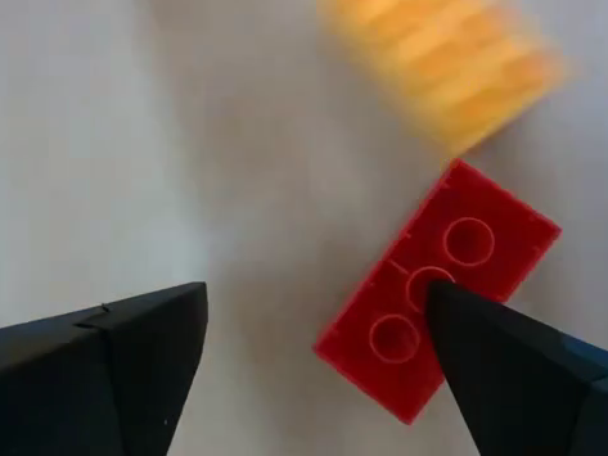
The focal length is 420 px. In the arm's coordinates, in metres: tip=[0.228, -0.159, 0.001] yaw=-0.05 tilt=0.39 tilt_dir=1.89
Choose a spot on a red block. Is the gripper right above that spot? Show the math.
Red block: pixel (476, 238)
Where the gripper would land: (321, 290)
Error right in the image ≈ 0.041 m
Error up in the image ≈ 0.017 m
Image right, in the arm's axes = (cos(yaw), sin(yaw)) = (cos(-0.05), sin(-0.05)) = (0.999, -0.050)
Image up, in the arm's axes = (-sin(yaw), cos(yaw)) = (0.050, 0.999)
Move = error right * image right + error up * image up = 0.041 * (0.999, -0.050) + 0.017 * (0.050, 0.999) = (0.042, 0.015) m
Target = tip + move = (0.228, -0.159) + (0.042, 0.015) = (0.270, -0.144) m
Distance to move = sqrt(0.042^2 + 0.015^2) = 0.045 m
Lined up (within 0.02 m)? 0.045 >= 0.02, so no
